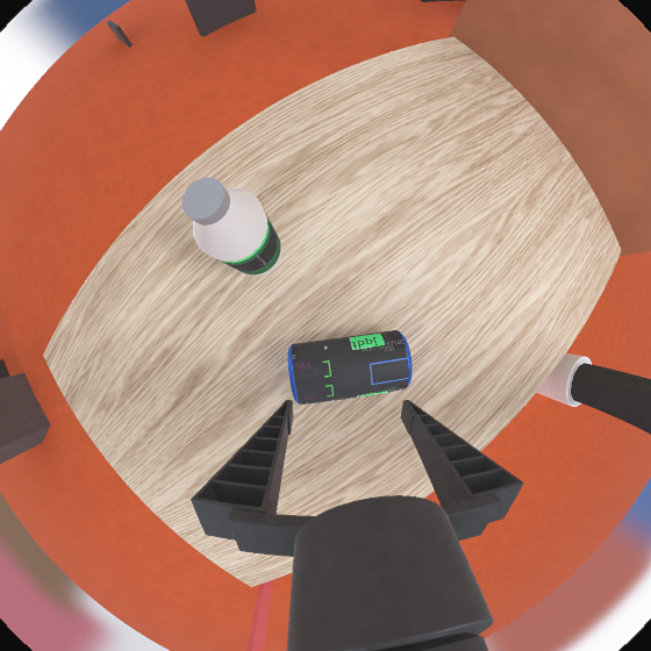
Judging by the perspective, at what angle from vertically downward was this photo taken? Approx. 3°.
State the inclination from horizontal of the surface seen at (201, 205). Approx. 0°.
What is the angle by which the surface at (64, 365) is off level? Approx. 0°.
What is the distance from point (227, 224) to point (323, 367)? Approx. 154 mm.
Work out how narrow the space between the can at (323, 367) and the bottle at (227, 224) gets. Approx. 86 mm.
